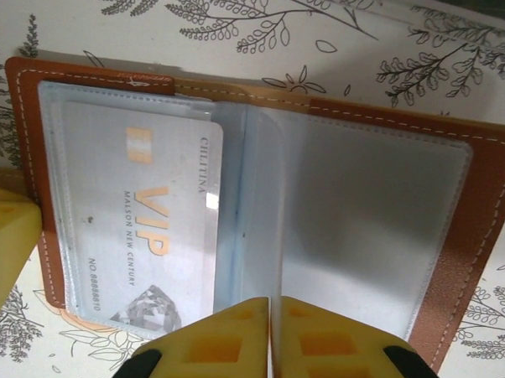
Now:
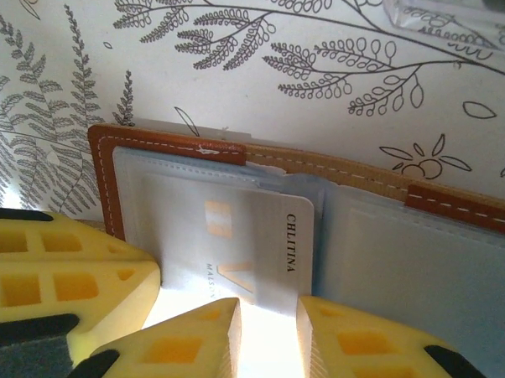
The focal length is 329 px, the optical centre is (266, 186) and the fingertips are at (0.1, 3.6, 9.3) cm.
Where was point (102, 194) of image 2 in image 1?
[21, 133]
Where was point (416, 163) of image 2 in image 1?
[289, 89]
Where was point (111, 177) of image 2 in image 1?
[35, 113]
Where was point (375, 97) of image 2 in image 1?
[256, 38]
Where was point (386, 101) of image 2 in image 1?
[264, 41]
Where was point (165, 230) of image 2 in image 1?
[88, 160]
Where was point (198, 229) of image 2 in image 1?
[118, 156]
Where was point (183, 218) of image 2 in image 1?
[104, 147]
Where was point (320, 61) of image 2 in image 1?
[212, 9]
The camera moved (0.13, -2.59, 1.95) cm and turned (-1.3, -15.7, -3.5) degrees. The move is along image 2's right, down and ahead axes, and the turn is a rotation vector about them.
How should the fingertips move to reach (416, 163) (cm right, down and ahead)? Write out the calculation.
In image 1: (289, 89)
Lens distortion: small
Without the rotation = (289, 89) rotated by (1.3, 15.7, 3.5) degrees = (391, 79)
Disparity in y = 79 − 163 = -84 px
Pixels from centre = 79 − 186 = -107 px
Depth = (focal length × move down − pixels from centre × move ahead) ÷ disparity = (329 × (-2.59) − (-107) × 1.95) ÷ (-84) = (-852.11 − (-208.65)) ÷ (-84) = -643.46 ÷ (-84) = 7.7 cm
Right of the camera = (x − centre x) × depth ÷ focal length = (416 − 266) × 7.7 ÷ 329 = 3.5 cm
Down from the camera = (y − centre y) × depth ÷ focal length = (163 − 186) × 7.7 ÷ 329 = -0.5 cm
Offset = (right, down, depth) − fingertips = (3.5, -0.5, 7.7) − (0.1, 3.6, 9.3) = (3.4, -4.1, -1.6) cm
Between the fingers? no
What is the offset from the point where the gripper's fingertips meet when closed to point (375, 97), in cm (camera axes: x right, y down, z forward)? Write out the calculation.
In image 1: (256, 38)
Lens distortion: small
Without the rotation = (256, 38) rotated by (1.3, 15.7, 3.5) degrees = (358, 26)
Disparity in y = 26 − 97 = -71 px
Pixels from centre = 26 − 186 = -160 px
Depth = (focal length × move down − pixels from centre × move ahead) ÷ disparity = (329 × (-2.59) − (-160) × 1.95) ÷ (-71) = (-852.11 − (-312)) ÷ (-71) = -540.11 ÷ (-71) = 7.6 cm
Right of the camera = (x − centre x) × depth ÷ focal length = (375 − 266) × 7.6 ÷ 329 = 2.5 cm
Down from the camera = (y − centre y) × depth ÷ focal length = (97 − 186) × 7.6 ÷ 329 = -2.1 cm
Offset = (right, down, depth) − fingertips = (2.5, -2.1, 7.6) − (0.1, 3.6, 9.3) = (2.4, -5.7, -1.7) cm
Between the fingers? no
